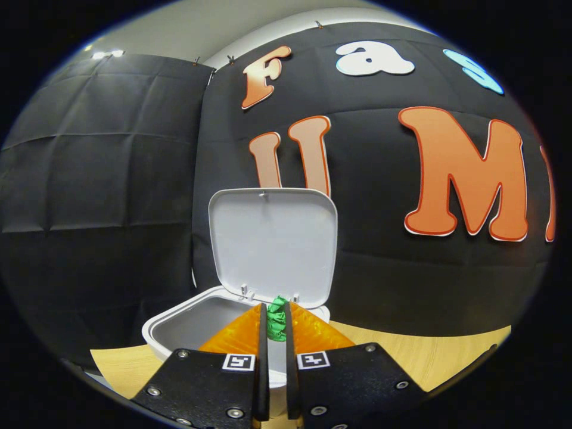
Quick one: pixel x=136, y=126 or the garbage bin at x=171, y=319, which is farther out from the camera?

Pixel x=136, y=126

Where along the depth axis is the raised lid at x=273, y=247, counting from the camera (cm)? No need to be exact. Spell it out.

Twenty-seven centimetres

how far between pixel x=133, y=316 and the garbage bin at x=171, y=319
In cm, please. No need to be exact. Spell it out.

Ninety-five centimetres

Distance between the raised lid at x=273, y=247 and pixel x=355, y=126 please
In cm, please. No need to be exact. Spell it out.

Thirty-six centimetres

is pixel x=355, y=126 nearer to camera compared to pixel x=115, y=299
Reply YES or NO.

YES

